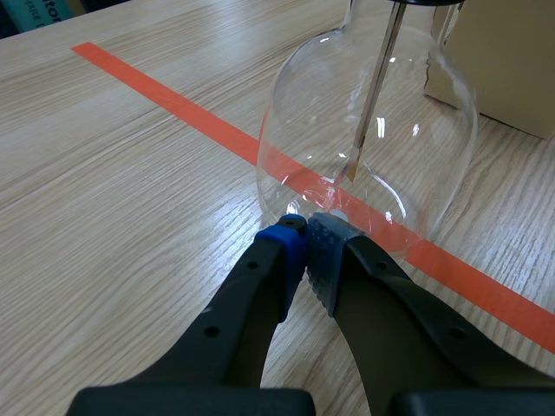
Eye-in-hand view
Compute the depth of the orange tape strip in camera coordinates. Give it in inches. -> roughly 6.2 in
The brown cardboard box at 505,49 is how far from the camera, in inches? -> roughly 9.0 in
